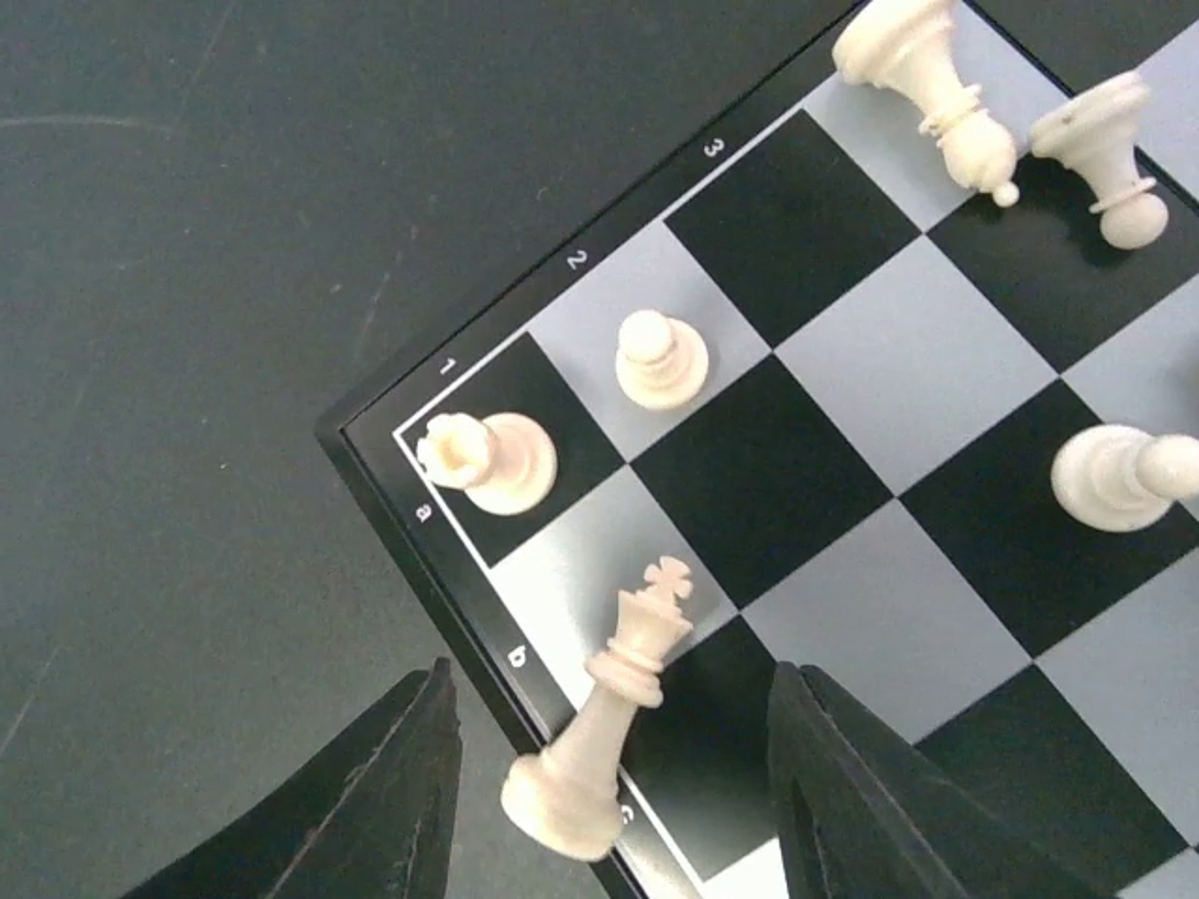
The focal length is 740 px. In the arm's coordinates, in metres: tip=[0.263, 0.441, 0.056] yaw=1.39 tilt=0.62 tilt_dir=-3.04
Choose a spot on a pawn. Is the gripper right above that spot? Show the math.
Pawn: at (1117, 476)
Spot straight below the gripper: (639, 678)
Offset right in the image ≈ 0.070 m
Offset up in the image ≈ 0.031 m
Image right, in the arm's axes = (cos(yaw), sin(yaw)) = (cos(1.39), sin(1.39)) = (0.180, 0.984)
Image up, in the arm's axes = (-sin(yaw), cos(yaw)) = (-0.984, 0.180)
Move = offset right × image right + offset up × image up = 0.070 × (0.180, 0.984) + 0.031 × (-0.984, 0.180) = (-0.018, 0.074) m
Target = tip + move = (0.263, 0.441) + (-0.018, 0.074) = (0.245, 0.515) m
Length of the move = √((-0.018)² + 0.074²) = 0.076 m
Lined up (within 0.02 m)? 0.076 ≥ 0.02, so no
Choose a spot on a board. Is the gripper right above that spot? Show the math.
Board: at (913, 338)
Spot straight below the gripper: (639, 678)
Offset right in the image ≈ 0.046 m
Offset up in the image ≈ 0.055 m
Image right, in the arm's axes = (cos(yaw), sin(yaw)) = (cos(1.39), sin(1.39)) = (0.180, 0.984)
Image up, in the arm's axes = (-sin(yaw), cos(yaw)) = (-0.984, 0.180)
Move = offset right × image right + offset up × image up = 0.046 × (0.180, 0.984) + 0.055 × (-0.984, 0.180) = (-0.046, 0.055) m
Target = tip + move = (0.263, 0.441) + (-0.046, 0.055) = (0.217, 0.496) m
Length of the move = √((-0.046)² + 0.055²) = 0.072 m
Lined up (within 0.02 m)? 0.072 ≥ 0.02, so no
